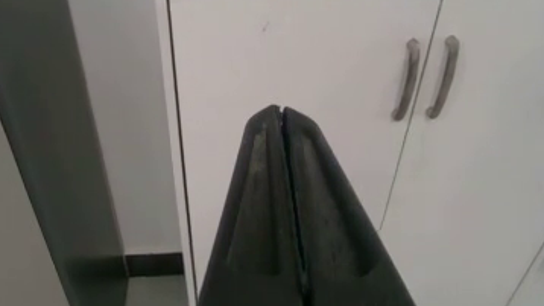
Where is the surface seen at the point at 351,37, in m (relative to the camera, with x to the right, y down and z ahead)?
(0.074, -0.110, 0.482)

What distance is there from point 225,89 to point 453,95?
24.2cm

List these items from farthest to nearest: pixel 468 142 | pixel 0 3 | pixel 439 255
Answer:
pixel 439 255
pixel 468 142
pixel 0 3

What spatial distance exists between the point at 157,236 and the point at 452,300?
579 millimetres

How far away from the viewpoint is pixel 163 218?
1013 millimetres

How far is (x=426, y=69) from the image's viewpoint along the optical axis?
51.6cm

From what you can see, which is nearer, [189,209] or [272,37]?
[272,37]

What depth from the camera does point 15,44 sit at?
19.74 inches

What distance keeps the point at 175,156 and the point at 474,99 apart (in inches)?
12.92

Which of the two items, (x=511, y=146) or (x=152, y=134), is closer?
(x=511, y=146)

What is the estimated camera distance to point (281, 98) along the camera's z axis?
0.516 metres

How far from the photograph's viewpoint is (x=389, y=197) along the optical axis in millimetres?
633

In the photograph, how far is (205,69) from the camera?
0.483 m

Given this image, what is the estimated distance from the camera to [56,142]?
633mm

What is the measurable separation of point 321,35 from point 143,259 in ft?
2.512

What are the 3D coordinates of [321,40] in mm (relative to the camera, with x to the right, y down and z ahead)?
(45, -107, 479)

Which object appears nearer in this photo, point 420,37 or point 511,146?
point 420,37

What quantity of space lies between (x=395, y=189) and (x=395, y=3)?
24.4cm

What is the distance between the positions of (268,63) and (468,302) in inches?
21.82

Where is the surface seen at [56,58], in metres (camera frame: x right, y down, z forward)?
(-0.281, -0.123, 0.632)

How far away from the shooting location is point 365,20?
18.56 inches

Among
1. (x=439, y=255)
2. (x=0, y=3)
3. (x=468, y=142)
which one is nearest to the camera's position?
(x=0, y=3)

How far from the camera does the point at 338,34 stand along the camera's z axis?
1.566 ft
